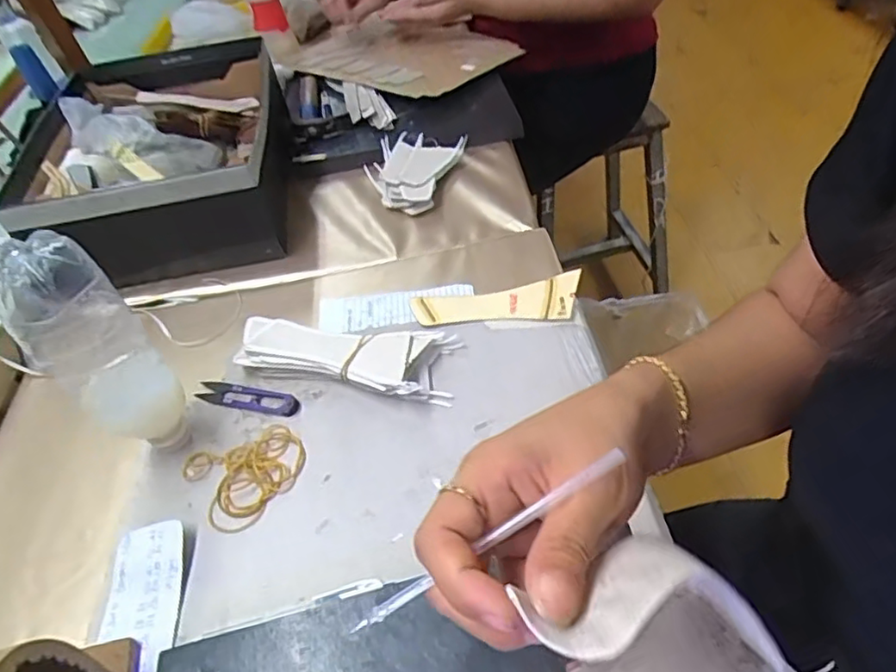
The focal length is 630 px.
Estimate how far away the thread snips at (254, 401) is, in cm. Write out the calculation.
Edge pixels: (196, 393), (298, 411)
Real size ≈ 9.0 cm
Apparent size = √((298 - 196)² + (411 - 393)²) = 104 px
Distance = focal length · real size / apparent size = 630 · 9.0 / 104 = 54.5 cm
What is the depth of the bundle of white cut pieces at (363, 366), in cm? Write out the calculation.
Edge pixels: (234, 357), (454, 397)
Real size ≈ 19.5 cm
Apparent size = √((454 - 234)² + (397 - 357)²) = 224 px
Distance = focal length · real size / apparent size = 630 · 19.5 / 224 = 54.8 cm
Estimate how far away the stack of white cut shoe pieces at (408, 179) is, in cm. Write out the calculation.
Edge pixels: (364, 167), (453, 167)
Real size ≈ 10.7 cm
Apparent size = 453 - 364 = 89 px
Distance = focal length · real size / apparent size = 630 · 10.7 / 89 = 75.7 cm
